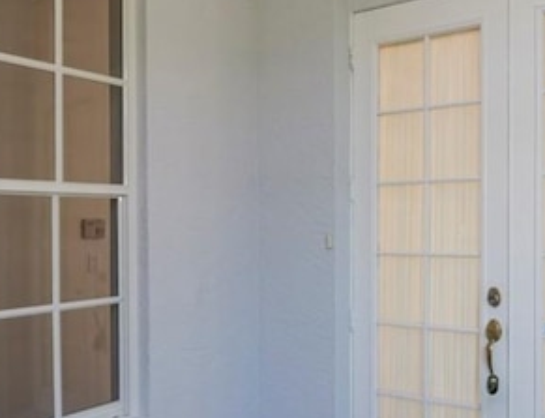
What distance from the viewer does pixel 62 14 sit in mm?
2607

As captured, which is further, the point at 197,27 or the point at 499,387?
the point at 197,27

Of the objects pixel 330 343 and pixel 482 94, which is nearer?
pixel 482 94

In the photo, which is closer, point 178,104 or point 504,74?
point 504,74

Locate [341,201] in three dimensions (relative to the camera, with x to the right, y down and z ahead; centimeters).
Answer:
(36, -4, 287)

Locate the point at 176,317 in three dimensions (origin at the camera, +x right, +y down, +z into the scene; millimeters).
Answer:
(-415, 506, 2812)

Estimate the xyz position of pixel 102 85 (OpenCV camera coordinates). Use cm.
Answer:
(-70, -53, 274)

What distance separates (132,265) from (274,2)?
1.53 meters

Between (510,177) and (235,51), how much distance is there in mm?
1558

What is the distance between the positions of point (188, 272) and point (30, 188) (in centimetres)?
75

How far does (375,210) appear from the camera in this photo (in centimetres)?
282

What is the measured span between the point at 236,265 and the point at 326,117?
34.9 inches

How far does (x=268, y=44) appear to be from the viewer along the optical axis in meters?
3.17

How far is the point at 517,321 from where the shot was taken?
232 cm

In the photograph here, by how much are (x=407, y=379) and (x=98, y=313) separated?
56.3 inches

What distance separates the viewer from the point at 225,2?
121 inches

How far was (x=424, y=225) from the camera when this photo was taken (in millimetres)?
2650

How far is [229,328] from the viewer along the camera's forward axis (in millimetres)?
3035

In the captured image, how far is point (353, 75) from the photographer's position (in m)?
2.89

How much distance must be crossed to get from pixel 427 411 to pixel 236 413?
39.8 inches

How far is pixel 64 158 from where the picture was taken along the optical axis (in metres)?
2.62
